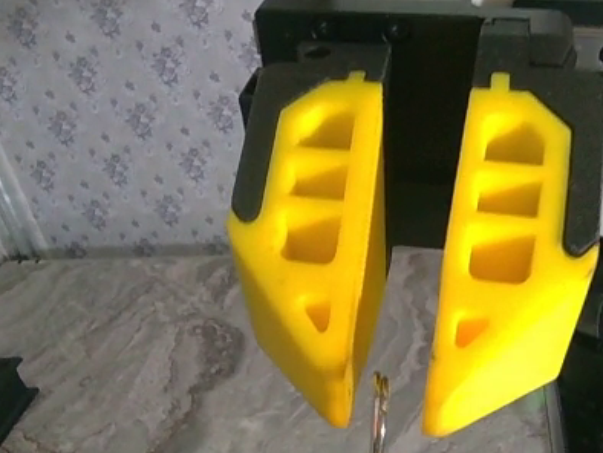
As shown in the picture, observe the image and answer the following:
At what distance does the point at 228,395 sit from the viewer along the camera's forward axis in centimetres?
54.7

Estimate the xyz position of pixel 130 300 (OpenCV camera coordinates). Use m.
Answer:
(-0.201, 0.089, 0.730)

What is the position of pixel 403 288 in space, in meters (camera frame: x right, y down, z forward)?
(0.112, 0.068, 0.648)

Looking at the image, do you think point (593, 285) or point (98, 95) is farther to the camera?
point (98, 95)

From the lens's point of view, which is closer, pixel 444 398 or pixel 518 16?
pixel 444 398

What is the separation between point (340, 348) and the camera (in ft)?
0.31

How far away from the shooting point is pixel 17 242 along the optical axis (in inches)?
37.12

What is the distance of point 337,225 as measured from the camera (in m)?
0.11

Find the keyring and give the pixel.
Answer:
(378, 406)

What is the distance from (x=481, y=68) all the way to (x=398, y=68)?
0.02 m

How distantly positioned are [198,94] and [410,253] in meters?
0.33

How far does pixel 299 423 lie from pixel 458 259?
43.2 centimetres

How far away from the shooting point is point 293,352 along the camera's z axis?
0.333ft

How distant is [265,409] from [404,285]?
0.709ft

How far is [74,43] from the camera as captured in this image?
790mm

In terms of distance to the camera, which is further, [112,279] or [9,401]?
[112,279]

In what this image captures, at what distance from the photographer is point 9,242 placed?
0.94 meters

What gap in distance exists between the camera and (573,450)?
410 millimetres
